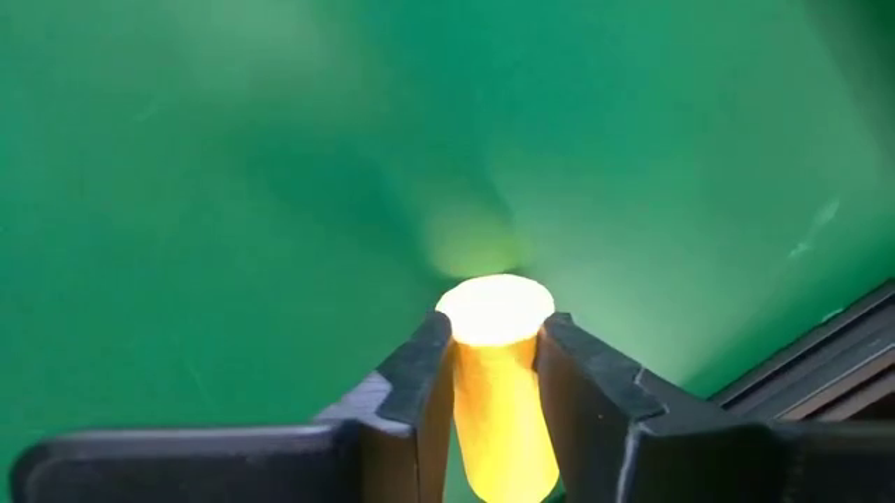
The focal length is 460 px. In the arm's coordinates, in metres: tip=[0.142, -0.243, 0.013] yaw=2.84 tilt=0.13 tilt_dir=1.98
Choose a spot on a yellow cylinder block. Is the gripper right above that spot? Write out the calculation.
Yellow cylinder block: pixel (492, 377)
Spot straight below the gripper: (501, 330)
Offset right in the picture: about -0.003 m
Offset up in the picture: about -0.008 m
Picture right, in the arm's axes = (cos(yaw), sin(yaw)) = (cos(2.84), sin(2.84)) = (-0.955, 0.297)
Picture up, in the arm's axes = (-sin(yaw), cos(yaw)) = (-0.297, -0.955)
Move = offset right * picture right + offset up * picture up = -0.003 * (-0.955, 0.297) + (-0.008) * (-0.297, -0.955) = (0.005, 0.007) m
Target = tip + move = (0.142, -0.243) + (0.005, 0.007) = (0.147, -0.236) m
Distance to move = sqrt(0.005^2 + 0.007^2) = 0.009 m
Lined up (within 0.02 m)? 0.009 < 0.02, so yes
